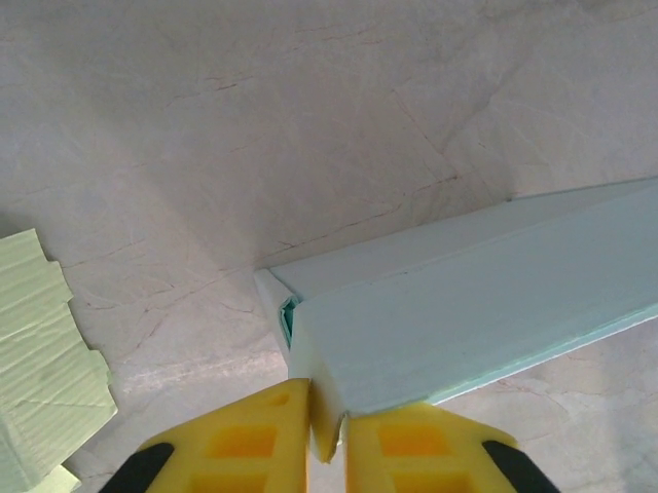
1. Where in the image can you see the paper box?
column 483, row 298
2. Give me the depth of the spot at column 43, row 210. (Unit: millimetres)
171
